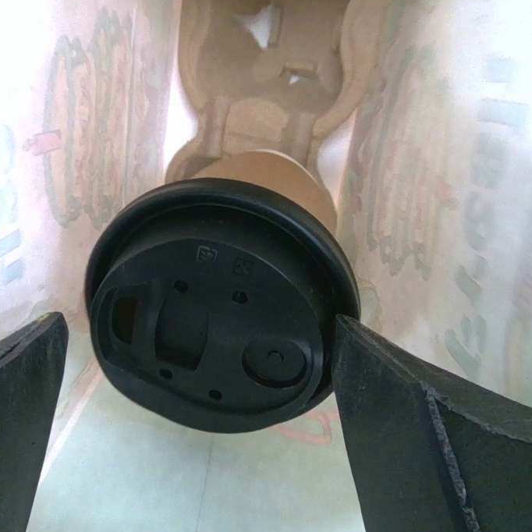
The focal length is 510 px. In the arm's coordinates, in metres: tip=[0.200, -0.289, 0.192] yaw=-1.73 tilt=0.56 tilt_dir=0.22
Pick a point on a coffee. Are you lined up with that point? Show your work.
Coffee: at (221, 303)
Going straight down, the gripper lands at: (198, 331)
Gap right in the image ≈ 0.007 m
Gap up in the image ≈ 0.010 m
Image right, in the arm's axes = (cos(yaw), sin(yaw)) = (cos(-1.73), sin(-1.73)) = (-0.159, -0.987)
Image up, in the arm's axes = (-sin(yaw), cos(yaw)) = (0.987, -0.159)
Move = gap right × image right + gap up × image up = 0.007 × (-0.159, -0.987) + 0.010 × (0.987, -0.159) = (0.009, -0.008) m
Target = tip + move = (0.200, -0.289) + (0.009, -0.008) = (0.209, -0.297) m
Distance to move = √(0.009² + (-0.008)²) = 0.012 m
Lined up (within 0.02 m)? 0.012 < 0.02, so yes
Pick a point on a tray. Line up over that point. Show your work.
Tray: at (269, 69)
Going straight down, the gripper lands at: (198, 331)
Gap right in the image ≈ -0.003 m
Gap up in the image ≈ 0.074 m
Image right, in the arm's axes = (cos(yaw), sin(yaw)) = (cos(-1.73), sin(-1.73)) = (-0.159, -0.987)
Image up, in the arm's axes = (-sin(yaw), cos(yaw)) = (0.987, -0.159)
Move = gap right × image right + gap up × image up = -0.003 × (-0.159, -0.987) + 0.074 × (0.987, -0.159) = (0.074, -0.009) m
Target = tip + move = (0.200, -0.289) + (0.074, -0.009) = (0.274, -0.298) m
Distance to move = √(0.074² + (-0.009)²) = 0.075 m
Already lined up (within 0.02 m)? 0.075 ≥ 0.02, so no
